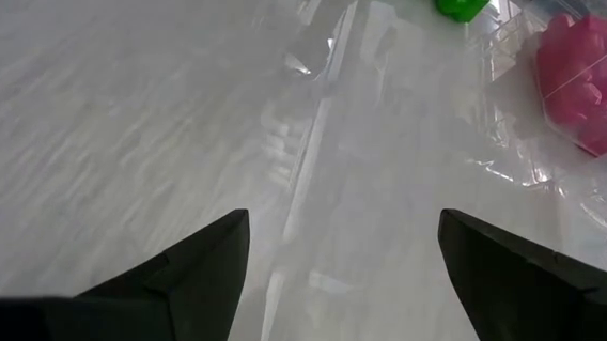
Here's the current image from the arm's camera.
Of point [323, 146] and point [143, 96], the shallower in depth is point [143, 96].
Going straight from point [143, 96] to point [41, 189] covers 6.6 cm.
Point [408, 28] has a depth from the camera of 32.7 cm.
In this image, the depth of point [387, 135] is roughly 25.4 cm.
Out of point [41, 189] and point [161, 120], the one further from the camera is point [161, 120].
Taking depth into account, point [323, 146] and point [408, 28] are 18.0 cm apart.
Point [253, 219] sits 18.4 cm from the camera.
